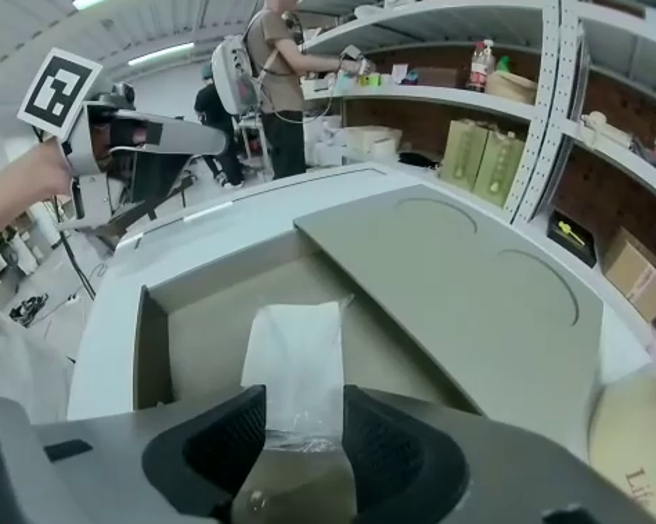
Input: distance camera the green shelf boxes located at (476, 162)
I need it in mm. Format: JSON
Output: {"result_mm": 788}
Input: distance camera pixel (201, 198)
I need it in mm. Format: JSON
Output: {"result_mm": 2502}
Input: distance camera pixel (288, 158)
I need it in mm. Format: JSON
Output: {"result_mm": 1184}
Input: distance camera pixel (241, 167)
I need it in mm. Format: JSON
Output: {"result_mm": 2632}
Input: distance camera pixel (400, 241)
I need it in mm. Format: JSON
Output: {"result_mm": 157}
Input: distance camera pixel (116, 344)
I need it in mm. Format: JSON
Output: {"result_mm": 93}
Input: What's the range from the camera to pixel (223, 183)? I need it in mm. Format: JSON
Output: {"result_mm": 2707}
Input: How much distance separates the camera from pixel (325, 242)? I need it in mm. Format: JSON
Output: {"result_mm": 154}
